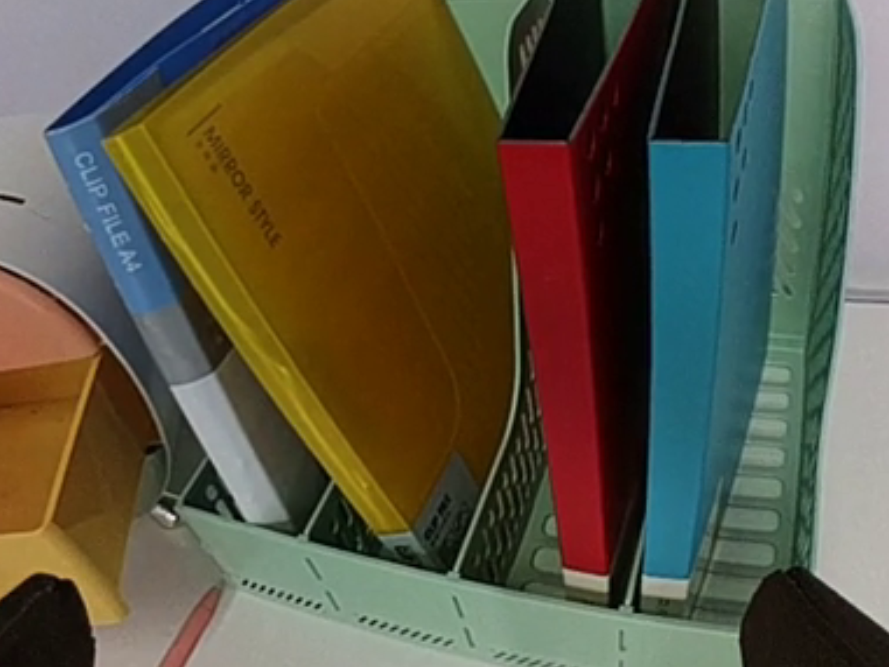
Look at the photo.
Q1. Suppose a depth-based mist overlay is applied to the picture. Which of the yellow folder @ x=318, y=183 or the red folder @ x=572, y=150 would be hidden more by the mist?
[A] the red folder [B] the yellow folder
A1. B

Q2. Which of the yellow folder @ x=318, y=183 or the red folder @ x=572, y=150 would a right-to-left scan of the image pass over first?
[A] the red folder [B] the yellow folder
A2. A

Q3. In a horizontally mirrored copy of this shot, the yellow folder @ x=318, y=183 sits on which side of the red folder @ x=572, y=150, right or left?
[A] left [B] right
A3. B

